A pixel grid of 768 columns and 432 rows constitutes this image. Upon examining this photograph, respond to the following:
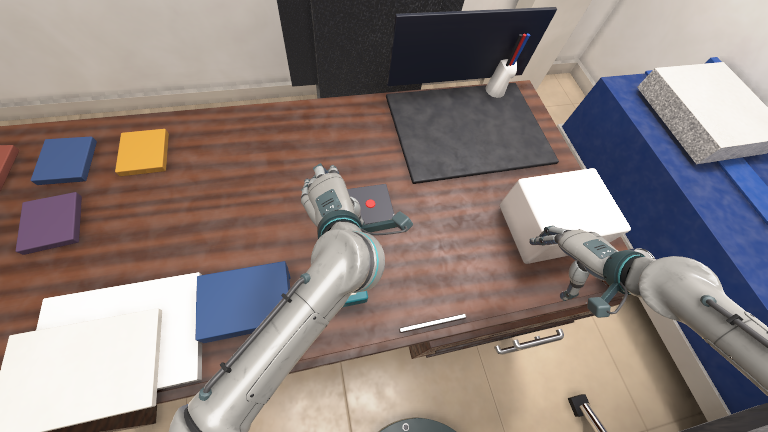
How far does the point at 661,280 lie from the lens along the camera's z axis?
0.43 meters

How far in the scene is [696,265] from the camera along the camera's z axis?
412 millimetres

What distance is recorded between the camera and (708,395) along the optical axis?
1273 millimetres

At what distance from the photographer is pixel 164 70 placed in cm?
180.7

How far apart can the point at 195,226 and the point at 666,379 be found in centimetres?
199.1

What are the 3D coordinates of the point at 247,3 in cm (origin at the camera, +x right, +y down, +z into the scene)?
(-64.5, -100.5, 160.7)

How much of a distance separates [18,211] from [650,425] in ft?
7.43

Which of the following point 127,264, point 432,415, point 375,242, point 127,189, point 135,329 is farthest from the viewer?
point 432,415

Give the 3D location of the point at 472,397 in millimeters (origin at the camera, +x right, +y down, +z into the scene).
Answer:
(369, 756, 1416)

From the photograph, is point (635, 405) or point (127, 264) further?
point (635, 405)

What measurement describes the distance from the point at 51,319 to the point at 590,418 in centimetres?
174.1

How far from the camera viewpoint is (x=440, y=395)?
1408 mm

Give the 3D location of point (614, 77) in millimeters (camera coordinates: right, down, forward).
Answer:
(1042, -626, 1536)

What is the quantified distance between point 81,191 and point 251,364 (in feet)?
2.64

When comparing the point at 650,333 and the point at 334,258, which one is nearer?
the point at 334,258

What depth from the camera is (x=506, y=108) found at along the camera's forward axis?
1.10 meters

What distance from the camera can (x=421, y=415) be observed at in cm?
136.8

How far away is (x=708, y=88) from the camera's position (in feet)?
4.49

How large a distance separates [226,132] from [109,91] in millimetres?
1429

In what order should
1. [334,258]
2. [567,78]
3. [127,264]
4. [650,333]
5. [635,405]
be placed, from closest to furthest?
[334,258] → [127,264] → [635,405] → [650,333] → [567,78]

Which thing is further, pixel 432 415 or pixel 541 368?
pixel 541 368

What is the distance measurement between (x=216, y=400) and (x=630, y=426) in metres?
1.75

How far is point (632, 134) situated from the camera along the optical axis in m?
1.42
